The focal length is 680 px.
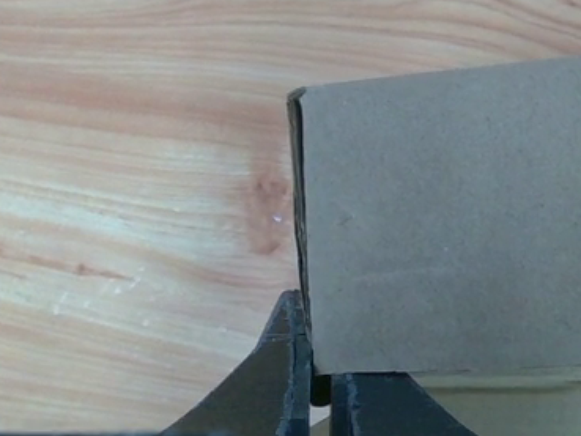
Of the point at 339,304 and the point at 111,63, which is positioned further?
the point at 111,63

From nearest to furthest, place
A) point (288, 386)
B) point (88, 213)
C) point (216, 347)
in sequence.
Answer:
1. point (288, 386)
2. point (216, 347)
3. point (88, 213)

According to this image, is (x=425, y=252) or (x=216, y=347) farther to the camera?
(x=216, y=347)

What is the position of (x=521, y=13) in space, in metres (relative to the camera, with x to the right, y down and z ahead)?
(0.072, -0.064, 0.209)

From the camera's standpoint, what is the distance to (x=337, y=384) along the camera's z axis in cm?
9.5

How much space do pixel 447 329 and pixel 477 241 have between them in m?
0.01

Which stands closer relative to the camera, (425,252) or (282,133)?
(425,252)

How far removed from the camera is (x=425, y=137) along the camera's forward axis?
0.348 feet

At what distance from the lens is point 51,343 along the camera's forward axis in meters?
0.23

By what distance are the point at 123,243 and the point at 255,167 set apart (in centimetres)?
5.2

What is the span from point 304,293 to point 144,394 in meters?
0.13

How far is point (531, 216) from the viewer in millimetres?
98

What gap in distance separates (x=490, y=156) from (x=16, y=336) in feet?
0.62

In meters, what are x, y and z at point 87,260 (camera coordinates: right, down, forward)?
(-0.068, 0.014, 0.234)

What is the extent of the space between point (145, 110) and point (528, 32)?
0.423 feet

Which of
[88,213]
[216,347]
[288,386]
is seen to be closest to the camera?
[288,386]

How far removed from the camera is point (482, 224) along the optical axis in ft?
0.33

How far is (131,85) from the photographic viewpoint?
9.52 inches

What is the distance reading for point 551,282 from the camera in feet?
0.31

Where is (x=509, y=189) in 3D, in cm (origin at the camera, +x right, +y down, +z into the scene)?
(3.3, -0.4, 10.0)

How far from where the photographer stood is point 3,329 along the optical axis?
0.24 metres

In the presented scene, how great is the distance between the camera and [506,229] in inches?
3.89

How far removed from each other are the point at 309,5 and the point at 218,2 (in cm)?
3.3
